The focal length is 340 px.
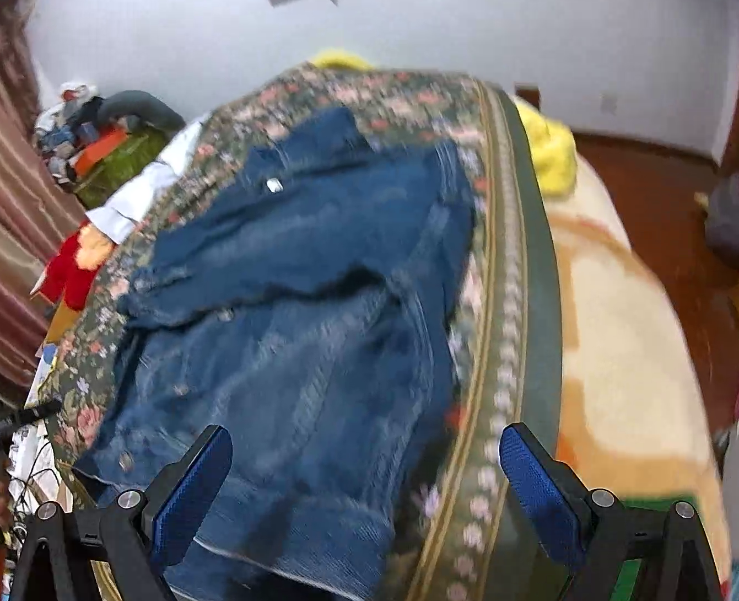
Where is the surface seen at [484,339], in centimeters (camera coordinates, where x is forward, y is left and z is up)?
(24.3, -8.6, -2.8)

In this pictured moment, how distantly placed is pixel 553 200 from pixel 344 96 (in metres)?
0.508

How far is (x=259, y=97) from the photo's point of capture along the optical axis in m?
0.720

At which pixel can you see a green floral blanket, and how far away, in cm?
(504, 343), 23.4 cm

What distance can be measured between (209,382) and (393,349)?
0.170 metres

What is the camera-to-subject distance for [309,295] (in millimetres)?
304

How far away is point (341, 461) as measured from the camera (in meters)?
0.183

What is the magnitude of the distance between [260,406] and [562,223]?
13.14 inches

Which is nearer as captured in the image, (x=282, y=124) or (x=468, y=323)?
(x=468, y=323)

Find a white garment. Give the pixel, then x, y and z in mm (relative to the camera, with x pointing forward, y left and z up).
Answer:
[140, 194], at (668, 558, 275)

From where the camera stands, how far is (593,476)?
0.159 meters

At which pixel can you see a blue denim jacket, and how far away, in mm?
[306,310], 293 mm

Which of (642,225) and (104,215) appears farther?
(642,225)

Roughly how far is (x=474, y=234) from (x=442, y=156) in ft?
0.275

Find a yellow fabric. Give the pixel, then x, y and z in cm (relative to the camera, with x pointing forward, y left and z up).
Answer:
(554, 150), at (40.3, -26.4, 22.1)

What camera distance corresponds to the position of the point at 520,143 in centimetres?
40.3

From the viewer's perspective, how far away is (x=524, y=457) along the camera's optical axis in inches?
3.42

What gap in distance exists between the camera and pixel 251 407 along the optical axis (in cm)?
23.9

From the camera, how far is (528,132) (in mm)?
422

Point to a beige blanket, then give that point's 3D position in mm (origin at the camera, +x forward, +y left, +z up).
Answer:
[631, 365], at (195, -198, -44)

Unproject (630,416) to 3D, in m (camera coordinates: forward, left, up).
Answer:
(0.173, -0.182, -0.075)

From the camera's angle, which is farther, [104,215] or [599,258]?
[104,215]
